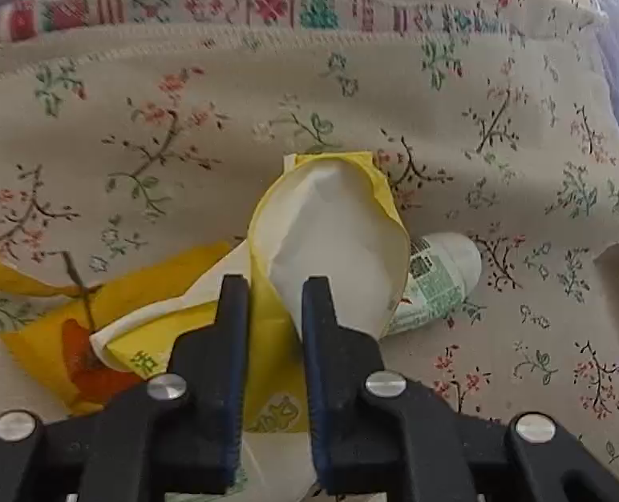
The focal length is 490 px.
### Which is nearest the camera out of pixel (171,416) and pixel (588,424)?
Pixel (171,416)

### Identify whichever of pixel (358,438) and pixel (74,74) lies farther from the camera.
Pixel (74,74)

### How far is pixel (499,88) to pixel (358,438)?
10.2 inches

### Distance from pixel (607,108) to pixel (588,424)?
10.6 inches

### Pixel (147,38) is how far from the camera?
8.1 inches

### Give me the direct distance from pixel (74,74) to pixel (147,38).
1.6 inches

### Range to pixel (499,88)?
10.8 inches

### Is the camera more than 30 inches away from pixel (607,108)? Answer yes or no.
No

